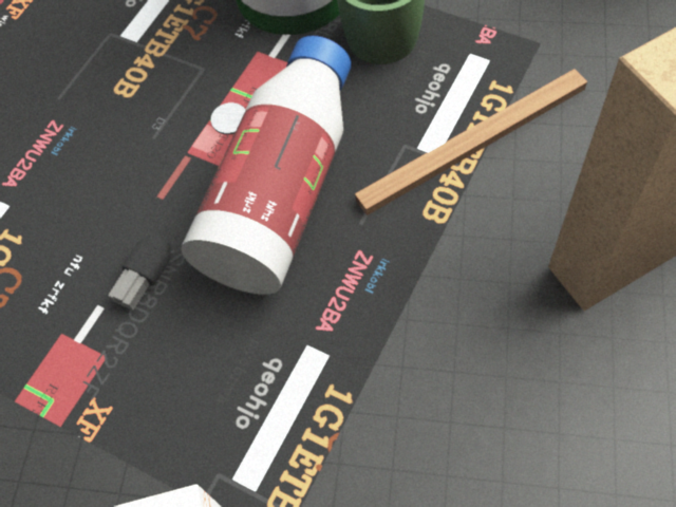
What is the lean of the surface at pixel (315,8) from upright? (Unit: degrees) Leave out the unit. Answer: 1
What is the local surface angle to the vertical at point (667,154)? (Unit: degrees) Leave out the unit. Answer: 0
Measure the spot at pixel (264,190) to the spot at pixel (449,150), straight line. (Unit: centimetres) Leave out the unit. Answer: 10.3
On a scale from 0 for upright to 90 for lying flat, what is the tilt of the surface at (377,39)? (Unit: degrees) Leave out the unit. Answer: 4
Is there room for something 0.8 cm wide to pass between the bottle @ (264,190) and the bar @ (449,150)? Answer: yep
